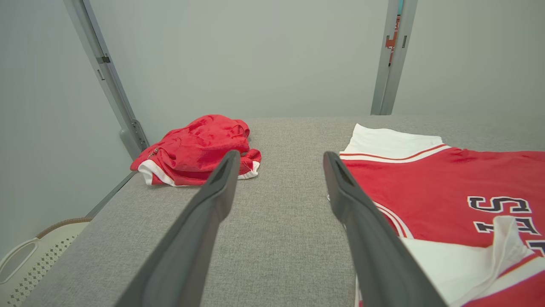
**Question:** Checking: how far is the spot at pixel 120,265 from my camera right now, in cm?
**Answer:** The depth is 20.8 centimetres.

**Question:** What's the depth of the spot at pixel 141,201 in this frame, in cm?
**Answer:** Close to 28.7 centimetres.

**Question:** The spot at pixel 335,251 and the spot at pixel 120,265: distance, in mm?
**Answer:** Close to 220 millimetres.

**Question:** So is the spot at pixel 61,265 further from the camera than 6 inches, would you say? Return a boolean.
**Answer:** true

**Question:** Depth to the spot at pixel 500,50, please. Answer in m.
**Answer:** 0.601 metres from the camera.

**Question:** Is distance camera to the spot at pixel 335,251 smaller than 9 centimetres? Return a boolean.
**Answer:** false

